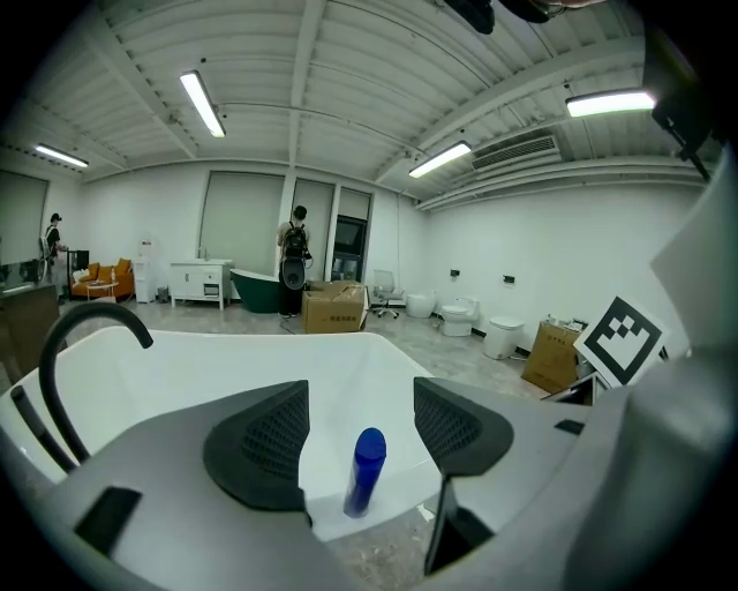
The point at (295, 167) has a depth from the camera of 2.91 m.
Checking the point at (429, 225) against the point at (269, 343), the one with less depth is the point at (269, 343).
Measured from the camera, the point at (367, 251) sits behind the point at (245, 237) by 0.90 m.
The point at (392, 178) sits 3.28 m from the camera.
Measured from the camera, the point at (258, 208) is 2.89 m away.
